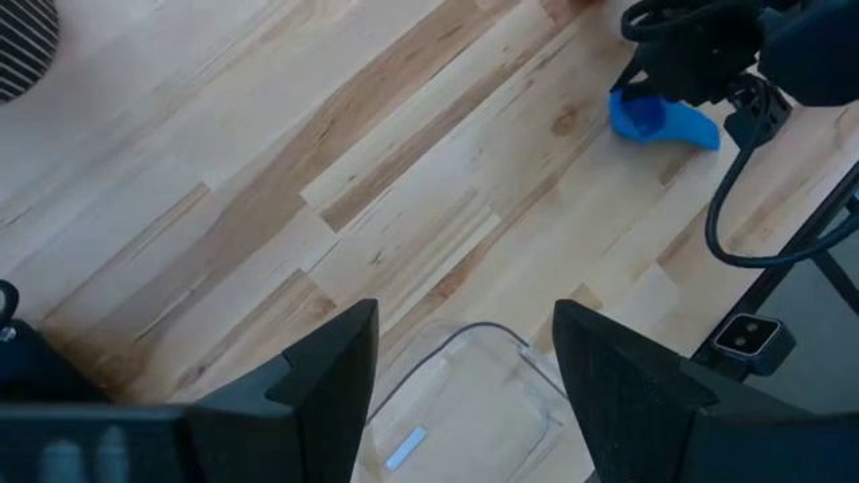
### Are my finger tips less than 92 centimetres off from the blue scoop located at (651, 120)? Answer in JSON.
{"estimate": true}

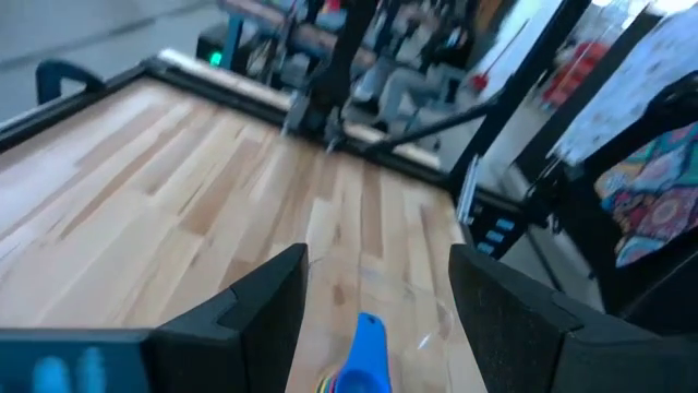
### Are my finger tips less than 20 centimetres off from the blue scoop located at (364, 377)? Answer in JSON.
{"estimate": false}

